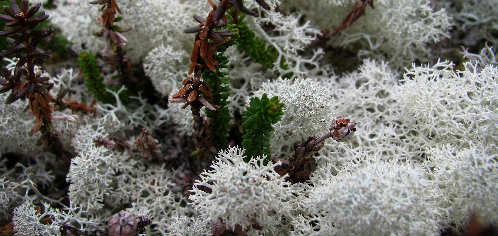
So how much further back is point (378, 30) than the green leafy shoot near (220, 92), then (metres)? Number only.
0.036
What's the range from the camera to the brown plant debris near (311, 150) (metres)? Number only.
0.088
Judge whether the brown flower bud near (147, 145) lies more than 0.05 metres away from the camera. Write 1 for yes and 0 for no.
1
So how far is the brown plant debris near (311, 150) from the green leafy shoot near (220, 92) (metres)? Number only.
0.028
Calculate the distance from point (408, 101) to point (40, 105). Give it in metres. Number only.
0.102
From where this photo was taken, how far away is point (408, 101) (metres)? Number only.
0.097
Distance between point (378, 30) and the brown flower bud near (147, 145) please
Give it in metres. Number only.
0.091
